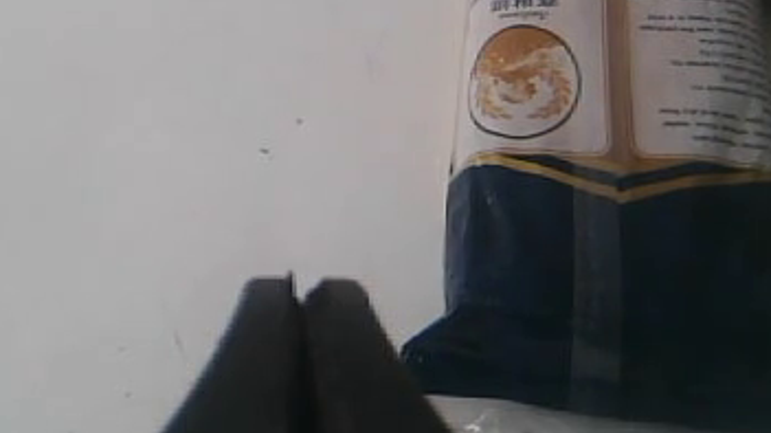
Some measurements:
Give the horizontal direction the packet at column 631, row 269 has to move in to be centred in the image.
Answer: left
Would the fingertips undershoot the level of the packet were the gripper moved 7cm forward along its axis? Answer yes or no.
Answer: yes
